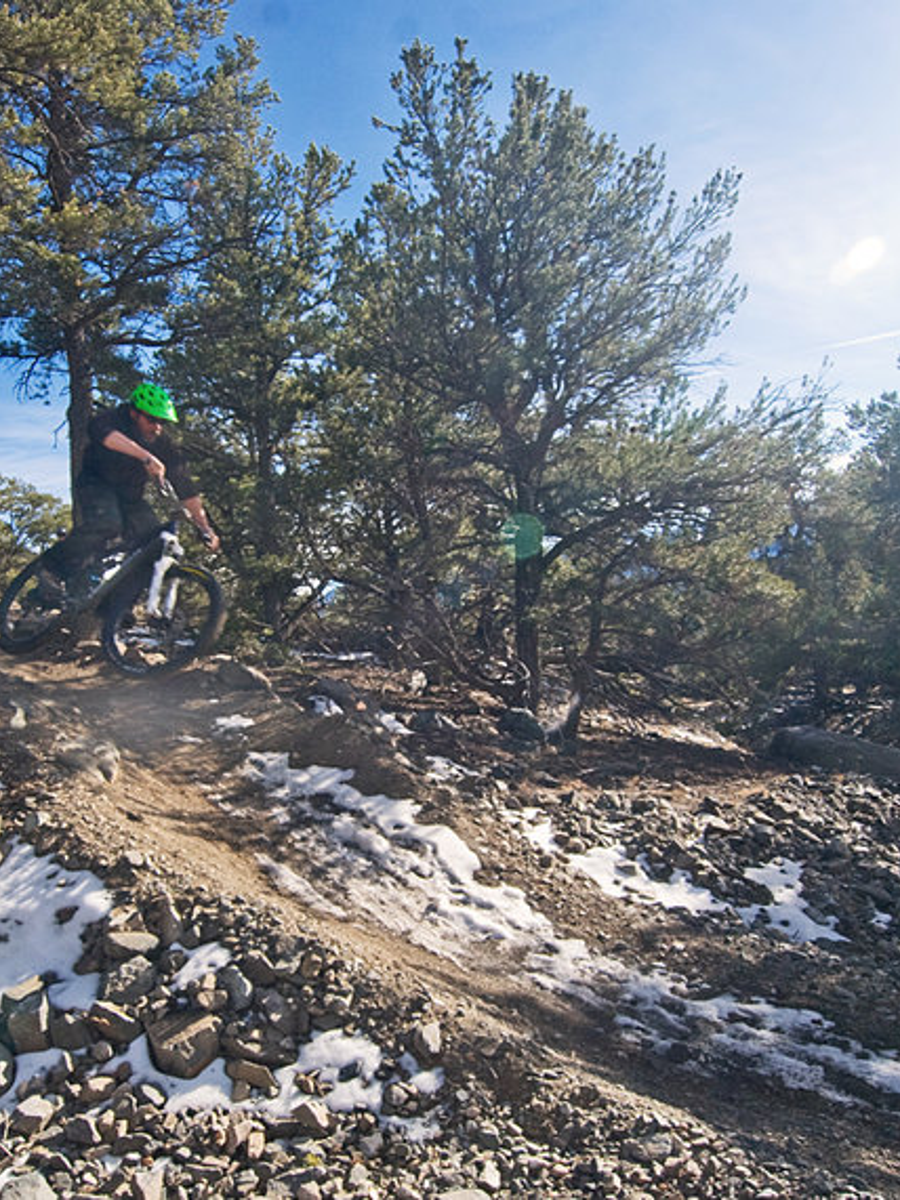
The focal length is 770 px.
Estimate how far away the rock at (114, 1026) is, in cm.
309.6
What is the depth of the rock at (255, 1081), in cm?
300.4
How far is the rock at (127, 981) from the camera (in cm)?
328.7
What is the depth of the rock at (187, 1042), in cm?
305.9
